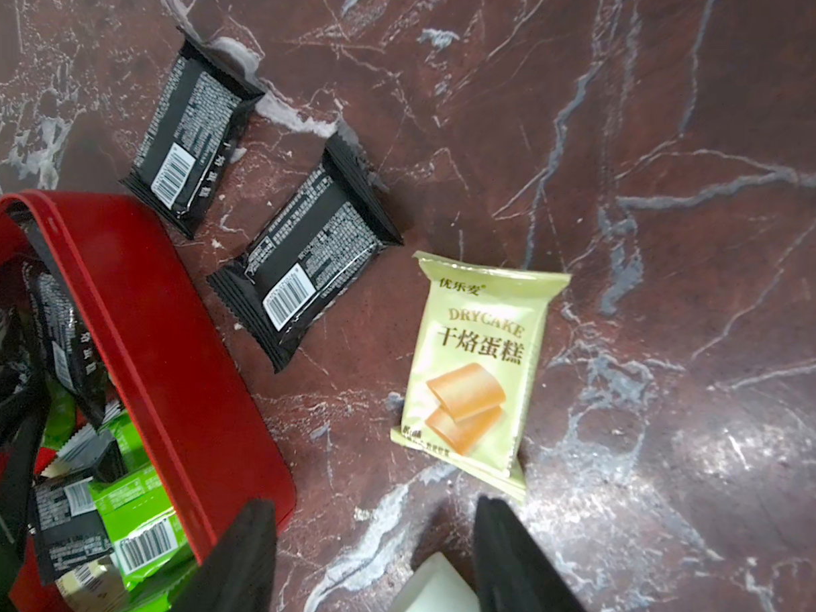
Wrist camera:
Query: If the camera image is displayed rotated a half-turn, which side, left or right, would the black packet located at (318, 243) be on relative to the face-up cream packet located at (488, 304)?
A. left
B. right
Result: B. right
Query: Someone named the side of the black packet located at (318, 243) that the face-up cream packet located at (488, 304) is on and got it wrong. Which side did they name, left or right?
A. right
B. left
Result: B. left
